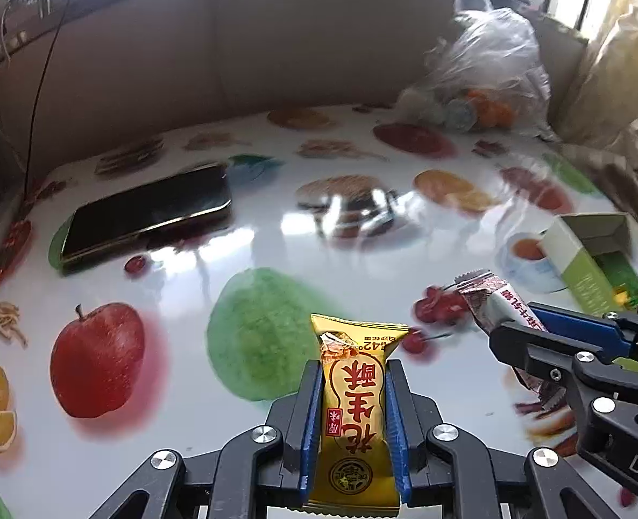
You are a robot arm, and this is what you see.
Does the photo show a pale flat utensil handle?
no
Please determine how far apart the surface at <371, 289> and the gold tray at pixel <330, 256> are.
I don't see the gold tray anywhere in the frame.
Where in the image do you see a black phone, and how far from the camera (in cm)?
<148, 217>, 25.0 cm
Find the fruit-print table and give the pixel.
<255, 249>
